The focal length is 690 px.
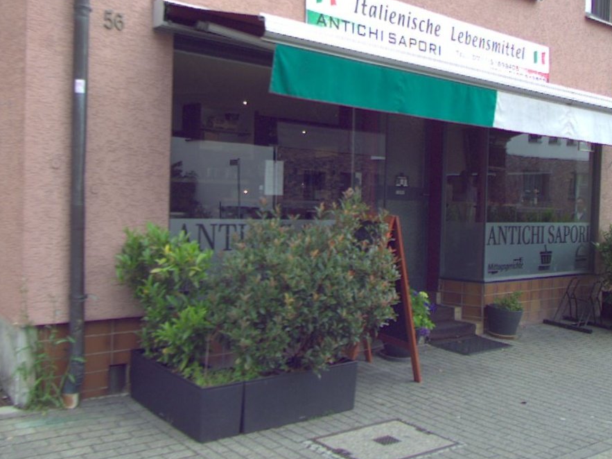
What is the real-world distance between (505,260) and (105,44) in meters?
5.43

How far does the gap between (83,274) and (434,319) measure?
436 centimetres

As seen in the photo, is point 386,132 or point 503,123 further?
point 386,132

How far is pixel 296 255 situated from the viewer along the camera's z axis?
4.39 meters

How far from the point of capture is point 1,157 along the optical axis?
4.81 meters

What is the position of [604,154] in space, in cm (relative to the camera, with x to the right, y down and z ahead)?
(399, -97, 967)

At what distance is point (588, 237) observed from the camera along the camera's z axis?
31.9 feet

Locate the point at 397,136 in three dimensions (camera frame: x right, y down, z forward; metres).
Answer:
(1.04, -1.03, 8.01)

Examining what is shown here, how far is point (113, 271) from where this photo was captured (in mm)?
4808

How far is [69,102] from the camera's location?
4543 mm

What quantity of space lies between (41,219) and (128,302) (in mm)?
855

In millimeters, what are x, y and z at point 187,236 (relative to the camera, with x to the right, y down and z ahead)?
(-809, 46, 4625)

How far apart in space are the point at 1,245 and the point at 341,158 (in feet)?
12.0

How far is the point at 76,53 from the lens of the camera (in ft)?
14.8

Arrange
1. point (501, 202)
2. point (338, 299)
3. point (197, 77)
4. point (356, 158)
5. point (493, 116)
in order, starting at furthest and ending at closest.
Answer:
1. point (501, 202)
2. point (197, 77)
3. point (356, 158)
4. point (493, 116)
5. point (338, 299)

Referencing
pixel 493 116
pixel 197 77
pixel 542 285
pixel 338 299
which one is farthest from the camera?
pixel 542 285

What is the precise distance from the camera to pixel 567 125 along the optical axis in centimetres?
635

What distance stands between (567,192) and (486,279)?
9.52 ft

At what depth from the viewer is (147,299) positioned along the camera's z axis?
472 centimetres

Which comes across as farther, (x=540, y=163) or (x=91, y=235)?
(x=540, y=163)

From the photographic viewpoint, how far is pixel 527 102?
5.92 metres

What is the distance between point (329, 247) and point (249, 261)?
56 cm

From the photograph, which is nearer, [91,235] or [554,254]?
[91,235]
